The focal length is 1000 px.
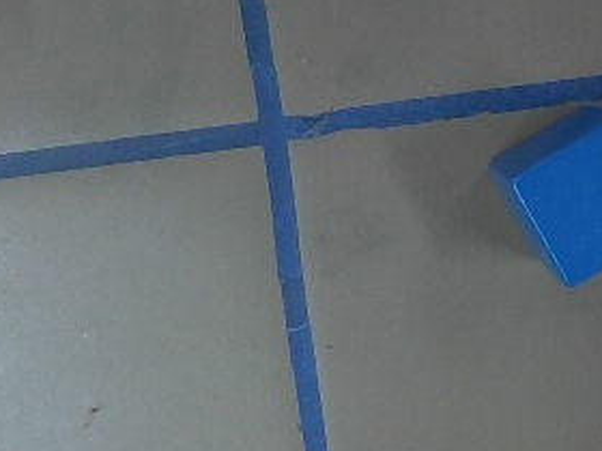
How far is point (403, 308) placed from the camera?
42.5 cm

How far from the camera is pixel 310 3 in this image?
1.323 feet

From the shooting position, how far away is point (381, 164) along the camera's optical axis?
414 millimetres

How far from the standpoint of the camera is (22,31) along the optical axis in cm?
40.6

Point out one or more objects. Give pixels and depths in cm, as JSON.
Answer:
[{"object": "blue block", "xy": [585, 196], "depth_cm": 36.4}]

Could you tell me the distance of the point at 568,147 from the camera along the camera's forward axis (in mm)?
362

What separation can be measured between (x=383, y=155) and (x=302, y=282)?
63 millimetres

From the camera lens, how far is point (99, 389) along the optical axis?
43.3cm

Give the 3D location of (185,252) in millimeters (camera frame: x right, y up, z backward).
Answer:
(-48, -11, -421)

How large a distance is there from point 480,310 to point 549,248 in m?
0.066

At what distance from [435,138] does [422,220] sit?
34 millimetres

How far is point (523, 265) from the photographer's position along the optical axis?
1.381 feet

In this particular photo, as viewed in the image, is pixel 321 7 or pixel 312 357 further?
pixel 312 357

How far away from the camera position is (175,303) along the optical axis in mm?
425

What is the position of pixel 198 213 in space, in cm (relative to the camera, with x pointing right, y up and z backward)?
(-4.2, 0.5, -41.8)

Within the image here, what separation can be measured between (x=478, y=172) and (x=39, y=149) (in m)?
0.180

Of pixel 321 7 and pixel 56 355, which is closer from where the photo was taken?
pixel 321 7
